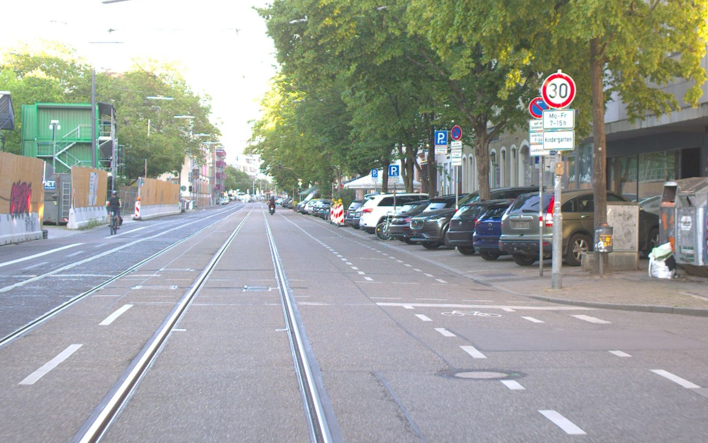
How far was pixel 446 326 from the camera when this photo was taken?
15.9 m

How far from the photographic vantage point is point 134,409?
9.72 metres

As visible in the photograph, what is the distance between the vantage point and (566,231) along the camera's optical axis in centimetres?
2894

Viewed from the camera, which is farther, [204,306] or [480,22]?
[480,22]

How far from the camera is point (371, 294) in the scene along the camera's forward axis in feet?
69.8

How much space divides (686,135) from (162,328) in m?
23.6

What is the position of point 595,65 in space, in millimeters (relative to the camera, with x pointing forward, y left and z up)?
(26199, -4661, 2983)

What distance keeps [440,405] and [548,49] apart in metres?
18.9

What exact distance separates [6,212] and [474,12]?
23.1 m

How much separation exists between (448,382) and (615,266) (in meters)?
14.2

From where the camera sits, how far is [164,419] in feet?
30.3

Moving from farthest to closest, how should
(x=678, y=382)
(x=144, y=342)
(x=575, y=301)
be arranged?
(x=575, y=301)
(x=144, y=342)
(x=678, y=382)

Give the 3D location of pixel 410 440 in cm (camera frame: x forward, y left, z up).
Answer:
(859, -36, -137)

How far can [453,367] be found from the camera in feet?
40.0

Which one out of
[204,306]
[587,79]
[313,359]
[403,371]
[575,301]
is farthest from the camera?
[587,79]

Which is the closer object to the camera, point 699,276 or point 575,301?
point 575,301

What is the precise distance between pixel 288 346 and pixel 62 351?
2.27m

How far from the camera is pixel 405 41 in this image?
1539 inches

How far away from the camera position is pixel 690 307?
1850 cm

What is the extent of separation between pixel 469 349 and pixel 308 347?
1720 mm

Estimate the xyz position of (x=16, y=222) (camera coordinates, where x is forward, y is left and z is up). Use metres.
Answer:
(44.81, 11.10, -0.03)

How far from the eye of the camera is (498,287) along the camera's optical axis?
24.3m

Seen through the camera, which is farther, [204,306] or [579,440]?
[204,306]
